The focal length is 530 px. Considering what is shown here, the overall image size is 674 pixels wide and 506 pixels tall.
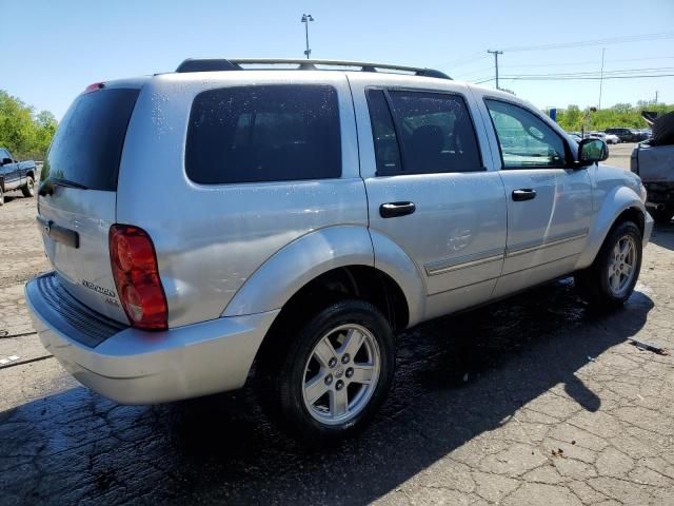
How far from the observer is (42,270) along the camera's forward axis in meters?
7.00

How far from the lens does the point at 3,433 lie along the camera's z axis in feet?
10.1

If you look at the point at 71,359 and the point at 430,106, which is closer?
the point at 71,359

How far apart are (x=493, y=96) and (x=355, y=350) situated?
6.87 feet

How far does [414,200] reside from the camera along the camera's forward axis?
118 inches

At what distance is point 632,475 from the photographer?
2.57 m

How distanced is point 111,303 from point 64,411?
1.35m

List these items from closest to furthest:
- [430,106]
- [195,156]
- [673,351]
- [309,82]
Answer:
[195,156], [309,82], [430,106], [673,351]

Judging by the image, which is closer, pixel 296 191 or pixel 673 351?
pixel 296 191

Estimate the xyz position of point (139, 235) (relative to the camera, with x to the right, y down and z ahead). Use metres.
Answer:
(-0.82, -0.07, 2.19)

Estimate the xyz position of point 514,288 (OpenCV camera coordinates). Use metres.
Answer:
(1.30, 0.26, 3.89)

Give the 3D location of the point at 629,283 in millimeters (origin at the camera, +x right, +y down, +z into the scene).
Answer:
(2691, 276, 4883)

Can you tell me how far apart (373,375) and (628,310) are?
10.2 ft

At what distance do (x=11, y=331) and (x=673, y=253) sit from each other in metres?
7.88

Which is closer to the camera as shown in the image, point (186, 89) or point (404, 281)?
point (186, 89)

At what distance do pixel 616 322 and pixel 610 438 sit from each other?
1.98 meters

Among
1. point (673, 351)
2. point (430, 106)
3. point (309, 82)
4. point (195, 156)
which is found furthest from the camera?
point (673, 351)

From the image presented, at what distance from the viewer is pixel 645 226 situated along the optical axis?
4902mm

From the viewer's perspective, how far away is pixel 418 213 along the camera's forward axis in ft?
9.89

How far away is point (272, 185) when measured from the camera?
251cm

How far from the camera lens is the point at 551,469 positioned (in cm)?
263

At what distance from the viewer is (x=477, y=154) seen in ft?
11.4

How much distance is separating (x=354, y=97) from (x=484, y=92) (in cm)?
126
